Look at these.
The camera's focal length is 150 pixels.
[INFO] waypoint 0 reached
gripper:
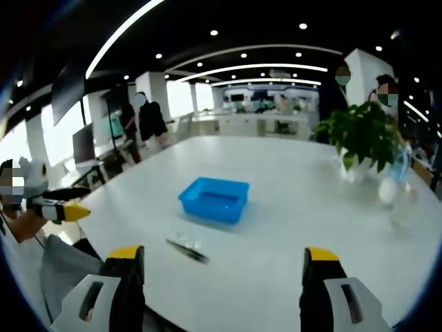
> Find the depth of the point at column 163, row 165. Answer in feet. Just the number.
2.4
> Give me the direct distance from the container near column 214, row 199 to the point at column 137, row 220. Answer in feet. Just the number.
0.8
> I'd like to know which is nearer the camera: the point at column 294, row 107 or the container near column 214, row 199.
container near column 214, row 199
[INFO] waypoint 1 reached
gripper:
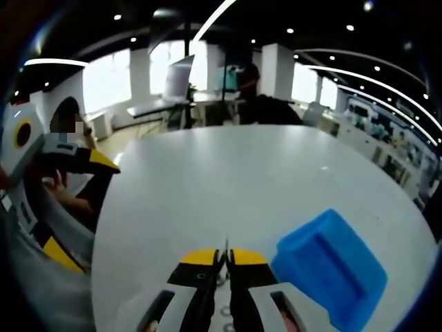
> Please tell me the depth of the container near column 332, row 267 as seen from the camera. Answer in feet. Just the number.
0.5
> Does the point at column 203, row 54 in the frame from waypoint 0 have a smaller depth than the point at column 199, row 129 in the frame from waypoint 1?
no
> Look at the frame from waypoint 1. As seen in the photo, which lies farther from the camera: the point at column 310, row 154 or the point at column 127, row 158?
point at column 310, row 154
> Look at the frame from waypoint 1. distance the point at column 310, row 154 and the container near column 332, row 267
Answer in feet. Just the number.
1.4
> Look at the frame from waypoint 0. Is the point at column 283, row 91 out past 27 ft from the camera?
no
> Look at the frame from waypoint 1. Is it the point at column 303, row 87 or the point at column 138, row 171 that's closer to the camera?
point at column 138, row 171
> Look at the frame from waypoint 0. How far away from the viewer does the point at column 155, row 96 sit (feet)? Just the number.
10.6
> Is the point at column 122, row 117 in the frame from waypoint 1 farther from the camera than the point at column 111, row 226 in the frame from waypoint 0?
yes
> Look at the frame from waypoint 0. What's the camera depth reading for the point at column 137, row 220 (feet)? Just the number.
1.2
